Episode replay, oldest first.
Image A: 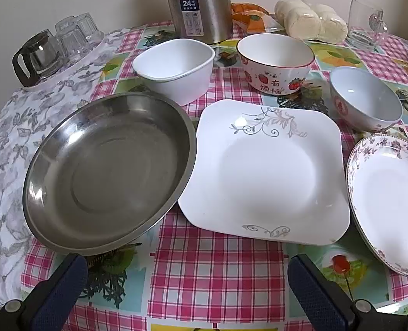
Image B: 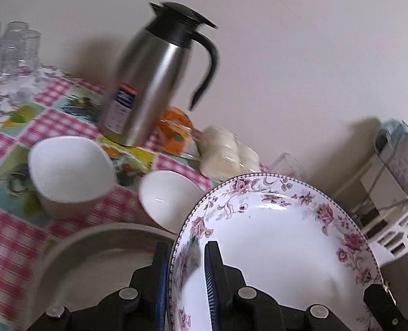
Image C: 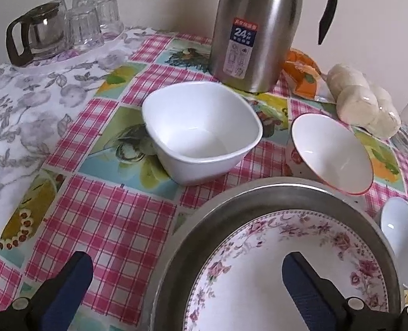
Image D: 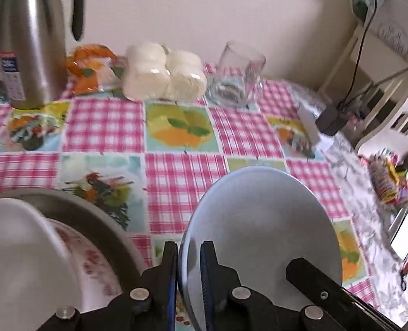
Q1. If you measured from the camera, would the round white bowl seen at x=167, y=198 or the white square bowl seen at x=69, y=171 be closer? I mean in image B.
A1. the white square bowl

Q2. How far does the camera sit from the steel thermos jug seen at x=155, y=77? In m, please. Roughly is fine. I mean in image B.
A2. ~0.37 m

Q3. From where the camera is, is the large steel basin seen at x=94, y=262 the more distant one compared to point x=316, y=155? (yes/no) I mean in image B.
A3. no

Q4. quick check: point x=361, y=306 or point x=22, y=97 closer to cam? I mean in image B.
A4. point x=361, y=306

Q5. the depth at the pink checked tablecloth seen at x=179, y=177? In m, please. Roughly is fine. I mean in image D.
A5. ~0.33 m

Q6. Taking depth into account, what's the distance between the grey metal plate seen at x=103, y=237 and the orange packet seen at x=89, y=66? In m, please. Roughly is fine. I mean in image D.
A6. ~0.32 m

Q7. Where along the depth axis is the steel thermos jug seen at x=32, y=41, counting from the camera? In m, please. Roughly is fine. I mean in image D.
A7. ~0.25 m

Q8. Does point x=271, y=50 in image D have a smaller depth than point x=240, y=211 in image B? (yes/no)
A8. no

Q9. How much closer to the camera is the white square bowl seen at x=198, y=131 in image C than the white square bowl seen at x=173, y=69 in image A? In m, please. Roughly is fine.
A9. 0.08 m

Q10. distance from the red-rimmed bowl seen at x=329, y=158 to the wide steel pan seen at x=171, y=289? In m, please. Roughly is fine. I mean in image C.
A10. ~0.26 m

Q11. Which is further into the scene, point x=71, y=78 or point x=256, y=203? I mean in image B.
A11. point x=71, y=78

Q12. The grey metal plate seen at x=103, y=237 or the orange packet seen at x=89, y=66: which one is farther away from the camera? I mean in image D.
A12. the orange packet

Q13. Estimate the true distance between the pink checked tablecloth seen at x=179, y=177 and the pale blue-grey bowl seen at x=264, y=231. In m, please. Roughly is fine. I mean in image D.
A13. ~0.20 m

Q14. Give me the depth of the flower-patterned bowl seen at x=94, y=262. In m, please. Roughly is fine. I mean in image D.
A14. ~0.18 m

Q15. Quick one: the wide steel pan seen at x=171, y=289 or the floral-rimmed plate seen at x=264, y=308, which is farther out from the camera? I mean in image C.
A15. the floral-rimmed plate

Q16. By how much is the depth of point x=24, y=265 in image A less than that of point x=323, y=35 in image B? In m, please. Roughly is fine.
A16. 0.30 m

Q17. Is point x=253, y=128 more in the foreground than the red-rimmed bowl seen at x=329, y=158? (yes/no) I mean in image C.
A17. yes

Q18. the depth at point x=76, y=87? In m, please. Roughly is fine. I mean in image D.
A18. ~0.34 m

